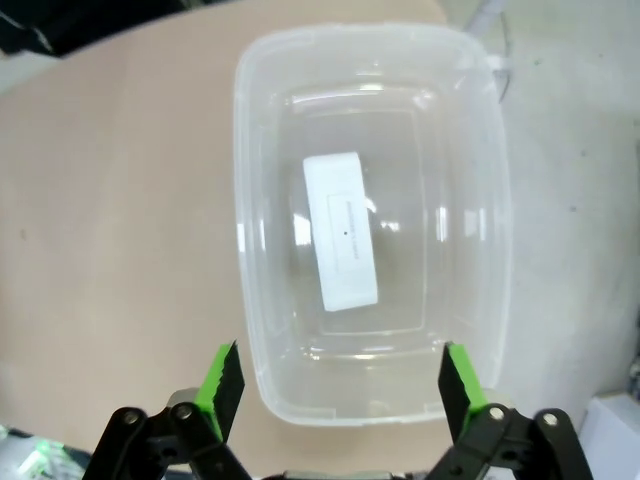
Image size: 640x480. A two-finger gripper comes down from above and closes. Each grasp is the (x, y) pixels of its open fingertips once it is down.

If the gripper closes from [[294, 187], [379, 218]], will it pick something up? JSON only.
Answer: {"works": true}

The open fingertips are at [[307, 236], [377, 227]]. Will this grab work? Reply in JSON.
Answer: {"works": true}

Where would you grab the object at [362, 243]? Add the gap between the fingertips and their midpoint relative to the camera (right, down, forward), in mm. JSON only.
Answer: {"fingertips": [[305, 235], [378, 224]], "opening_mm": 67, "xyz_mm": [20, -16, 328]}

